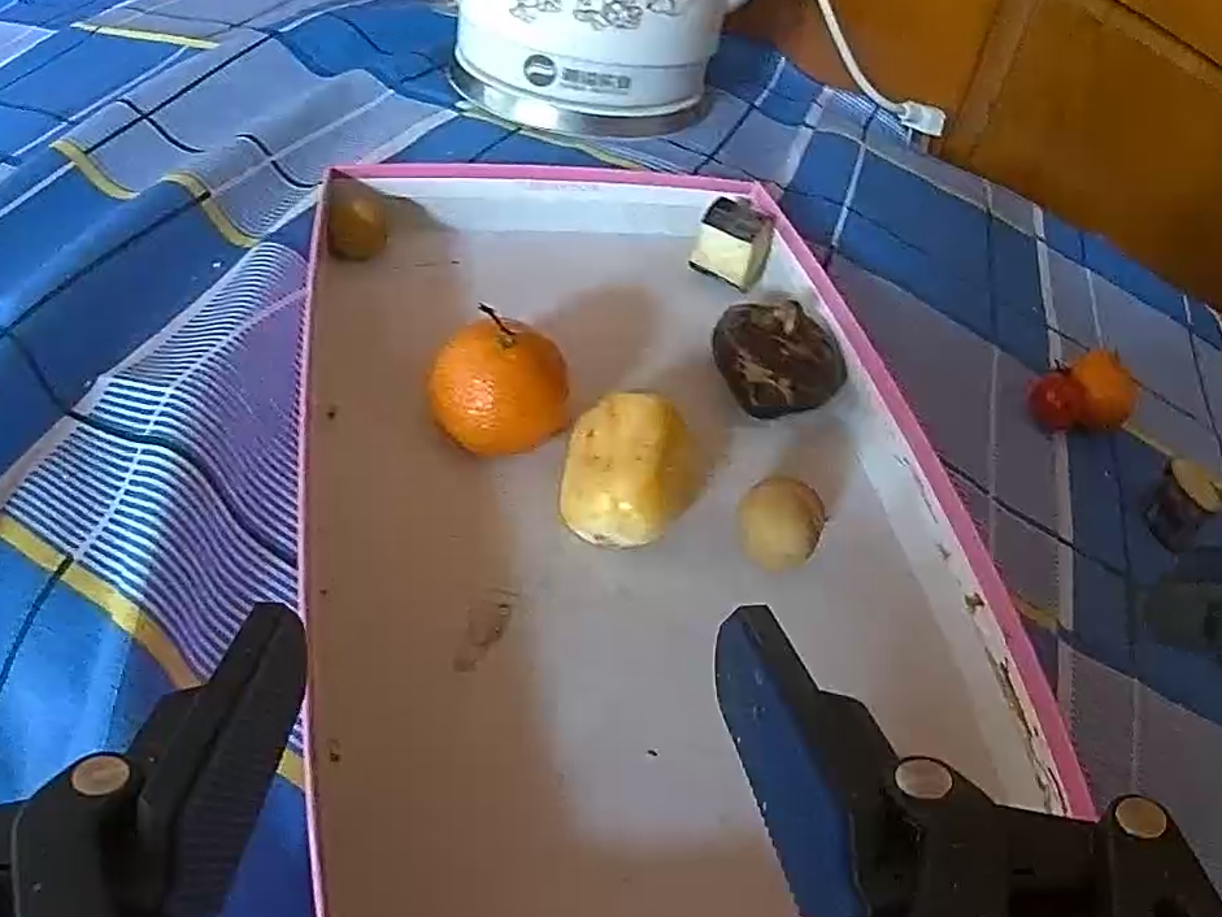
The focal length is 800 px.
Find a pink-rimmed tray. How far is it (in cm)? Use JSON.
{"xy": [547, 881], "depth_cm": 15.8}
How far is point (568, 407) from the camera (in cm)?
24.2
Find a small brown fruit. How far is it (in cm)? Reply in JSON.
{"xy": [777, 517], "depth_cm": 21.2}
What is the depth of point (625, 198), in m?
0.33
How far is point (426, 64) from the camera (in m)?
0.45
